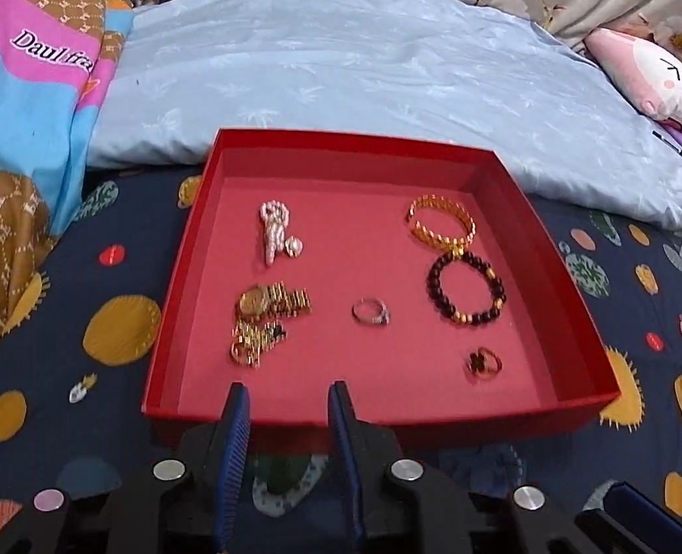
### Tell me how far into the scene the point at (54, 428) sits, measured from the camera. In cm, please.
It's 16.8 cm away.

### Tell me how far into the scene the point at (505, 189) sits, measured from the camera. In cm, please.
It's 31.2 cm away.

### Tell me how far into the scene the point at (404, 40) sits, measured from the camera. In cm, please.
It's 61.2 cm away.

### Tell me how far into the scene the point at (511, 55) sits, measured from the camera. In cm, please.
It's 71.9 cm away.

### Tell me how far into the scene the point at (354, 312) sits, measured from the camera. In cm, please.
It's 25.1 cm away.

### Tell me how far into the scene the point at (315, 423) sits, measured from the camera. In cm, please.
It's 15.2 cm away.

